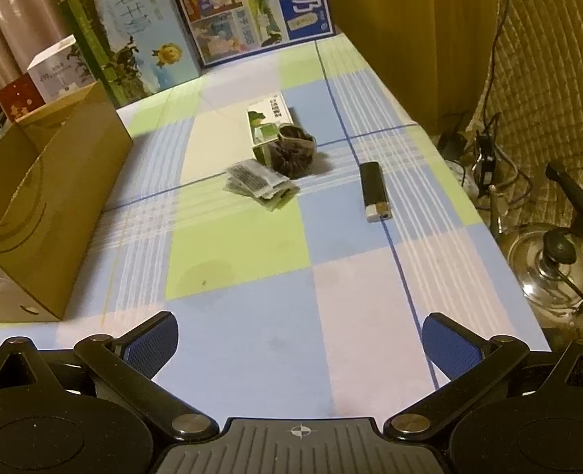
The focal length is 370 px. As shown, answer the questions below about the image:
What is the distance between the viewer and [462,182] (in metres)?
0.693

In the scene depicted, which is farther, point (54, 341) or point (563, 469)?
point (54, 341)

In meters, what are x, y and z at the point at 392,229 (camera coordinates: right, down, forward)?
(0.095, -0.006, 0.343)

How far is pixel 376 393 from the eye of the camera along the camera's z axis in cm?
24.9

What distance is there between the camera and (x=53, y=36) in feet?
4.179

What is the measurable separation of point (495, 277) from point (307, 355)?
6.68 inches

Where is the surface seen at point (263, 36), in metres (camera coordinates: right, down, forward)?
(-0.057, -0.399, 0.670)

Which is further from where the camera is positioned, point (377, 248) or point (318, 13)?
point (318, 13)

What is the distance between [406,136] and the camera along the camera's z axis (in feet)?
1.403

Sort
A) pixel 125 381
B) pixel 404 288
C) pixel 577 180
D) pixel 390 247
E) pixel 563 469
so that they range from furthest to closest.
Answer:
1. pixel 577 180
2. pixel 390 247
3. pixel 404 288
4. pixel 125 381
5. pixel 563 469

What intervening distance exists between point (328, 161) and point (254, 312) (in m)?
0.203

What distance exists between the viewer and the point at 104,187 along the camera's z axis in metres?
0.489

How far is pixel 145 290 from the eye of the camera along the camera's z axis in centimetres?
36.9

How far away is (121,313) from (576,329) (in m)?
0.539

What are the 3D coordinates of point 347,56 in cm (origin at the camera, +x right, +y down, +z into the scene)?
(9.7, -31.7, 60.0)

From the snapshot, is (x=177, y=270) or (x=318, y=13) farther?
(x=318, y=13)

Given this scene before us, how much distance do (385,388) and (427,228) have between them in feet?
0.511

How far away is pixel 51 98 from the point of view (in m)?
0.639

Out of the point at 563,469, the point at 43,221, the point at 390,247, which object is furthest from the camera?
the point at 43,221

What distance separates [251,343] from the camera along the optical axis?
0.992 feet

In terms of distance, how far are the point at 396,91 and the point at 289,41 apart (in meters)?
0.359

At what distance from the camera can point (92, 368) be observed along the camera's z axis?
0.072m
